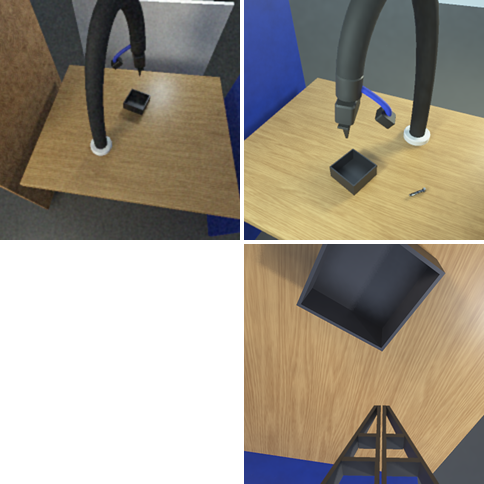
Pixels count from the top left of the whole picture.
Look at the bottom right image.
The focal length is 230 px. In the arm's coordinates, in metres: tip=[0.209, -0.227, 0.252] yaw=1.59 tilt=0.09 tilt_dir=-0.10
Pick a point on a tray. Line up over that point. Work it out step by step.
Tray: pixel (369, 287)
Spot straight below the gripper: (385, 282)
Error right in the picture: about -0.017 m
Error up in the picture: about -0.006 m
Picture right, in the arm's axes = (cos(yaw), sin(yaw)) = (cos(1.59), sin(1.59)) = (-0.019, 1.000)
Picture up, in the arm's axes = (-sin(yaw), cos(yaw)) = (-1.000, -0.019)
Move = error right * picture right + error up * picture up = -0.017 * (-0.019, 1.000) + (-0.006) * (-1.000, -0.019) = (0.006, -0.017) m
New position = tip + move = (0.209, -0.227) + (0.006, -0.017) = (0.215, -0.244) m
Length of the move = sqrt(0.006^2 + (-0.017)^2) = 0.018 m
Lined up before moving (within 0.02 m)? 0.018 < 0.02, so yes
